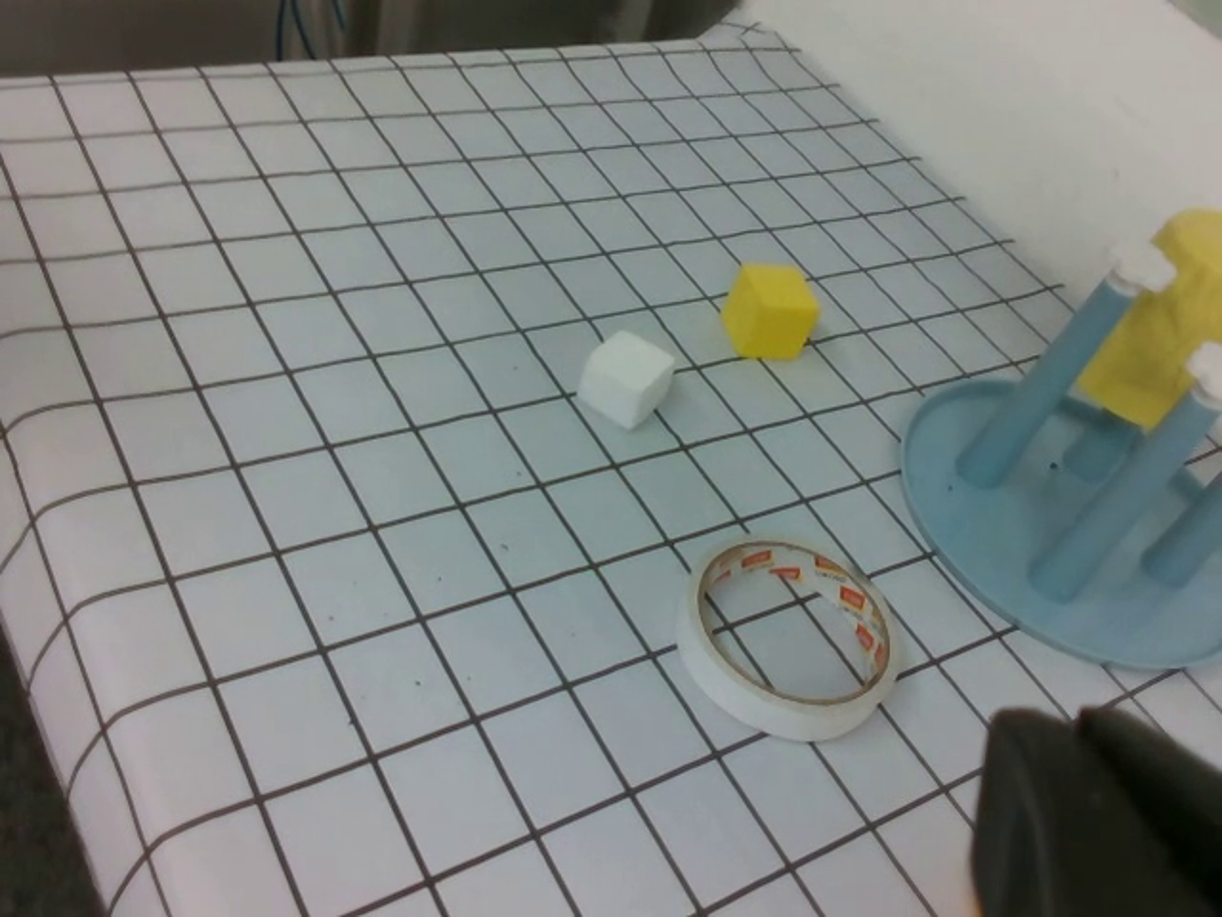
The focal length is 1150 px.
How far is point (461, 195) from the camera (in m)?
0.63
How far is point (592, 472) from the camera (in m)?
0.51
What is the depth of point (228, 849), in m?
0.36
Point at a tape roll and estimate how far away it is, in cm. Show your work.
Location: (770, 711)
Opposite edges: (689, 580), (884, 697)
Size in the image = √((884 − 689)² + (697 − 580)²) = 227 px
Physical size ≈ 8.6 cm
Distance from the camera = focal length × physical size ÷ size in the image = 1150 × 8.6 ÷ 227 = 43.6 cm
